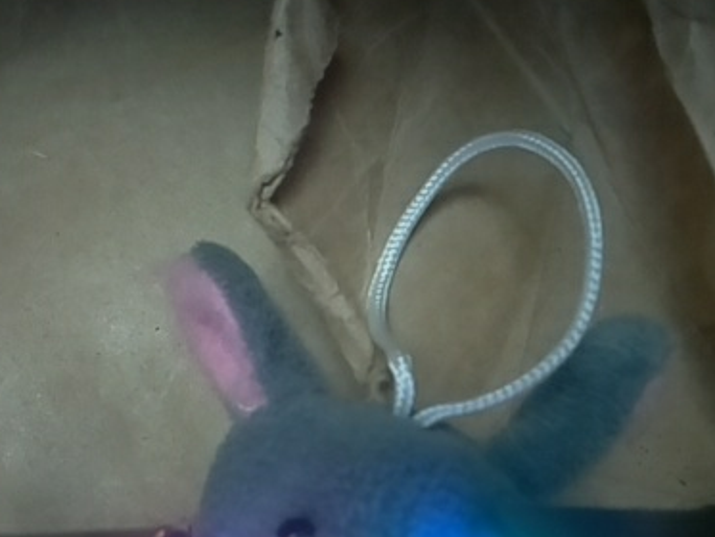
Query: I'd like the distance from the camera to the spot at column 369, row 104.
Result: 9.6 centimeters
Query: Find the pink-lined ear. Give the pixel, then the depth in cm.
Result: column 221, row 338, 9.1 centimeters
